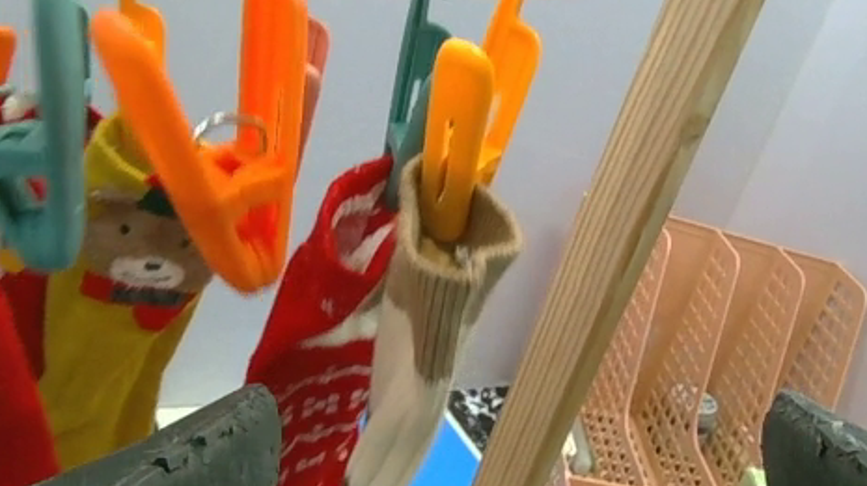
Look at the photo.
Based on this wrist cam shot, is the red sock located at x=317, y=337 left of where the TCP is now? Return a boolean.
True
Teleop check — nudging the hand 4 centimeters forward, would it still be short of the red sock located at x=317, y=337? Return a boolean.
True
